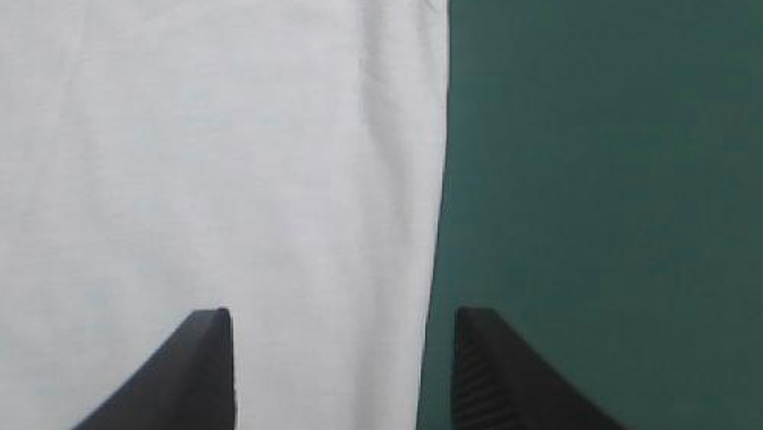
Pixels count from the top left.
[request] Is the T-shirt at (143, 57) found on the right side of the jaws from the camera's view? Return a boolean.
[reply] false
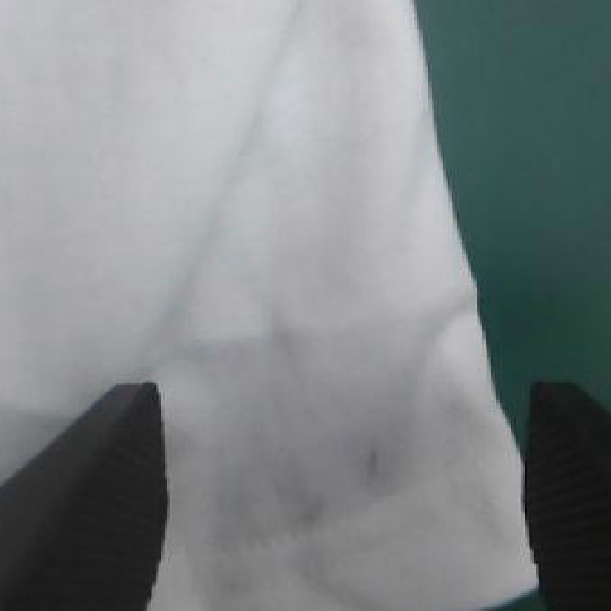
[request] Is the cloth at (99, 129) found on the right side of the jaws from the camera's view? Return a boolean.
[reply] false
